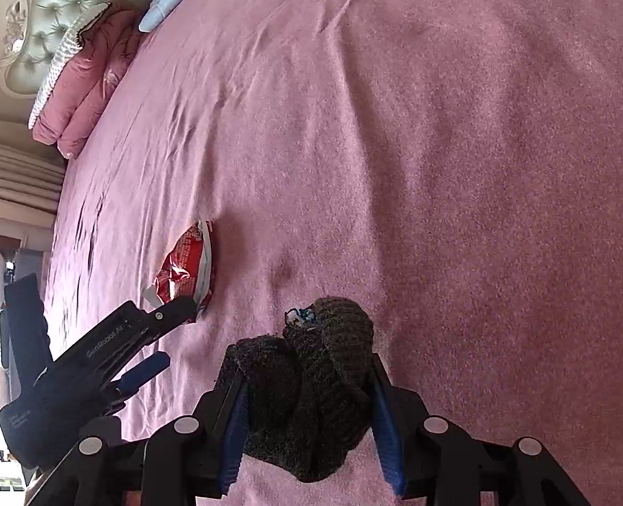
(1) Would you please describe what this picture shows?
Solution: A gripper with blue-padded fingers is over a pink-covered bed, with a dark knitted bundle between its fingers, a shiny red wrapper nearby, a second black gripper at the left and folded bedding near a tufted headboard.
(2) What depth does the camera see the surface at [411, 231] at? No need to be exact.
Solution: 167 millimeters
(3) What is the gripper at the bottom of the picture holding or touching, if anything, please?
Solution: It has a dark, bundled knitted item, which looks like a pair of rolled socks, between its fingers.
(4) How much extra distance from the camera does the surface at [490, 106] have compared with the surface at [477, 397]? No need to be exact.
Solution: 22 millimeters
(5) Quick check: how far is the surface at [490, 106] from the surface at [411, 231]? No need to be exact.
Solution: 87 millimeters
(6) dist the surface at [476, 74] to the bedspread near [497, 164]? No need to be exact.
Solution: 63 millimeters
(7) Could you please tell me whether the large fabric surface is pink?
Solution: Yes, the large fabric surface is pink.
